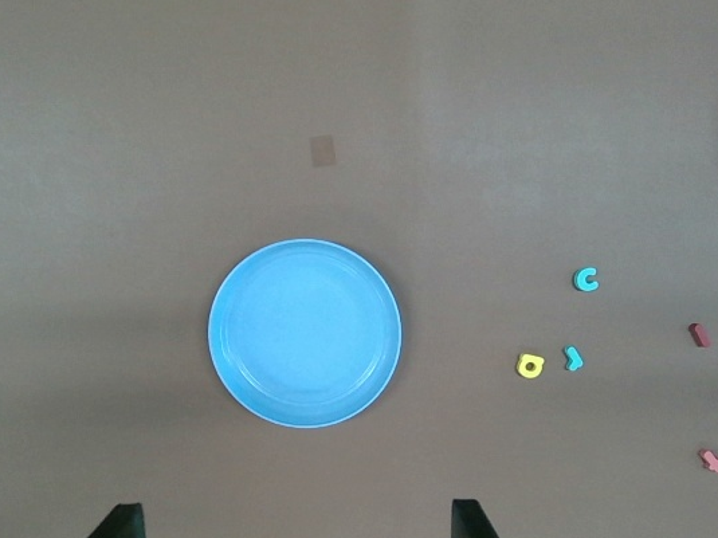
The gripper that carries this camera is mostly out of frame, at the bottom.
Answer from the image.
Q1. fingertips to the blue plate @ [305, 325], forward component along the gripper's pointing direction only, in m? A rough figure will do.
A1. 0.39 metres

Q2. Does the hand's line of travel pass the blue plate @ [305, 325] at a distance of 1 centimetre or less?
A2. no

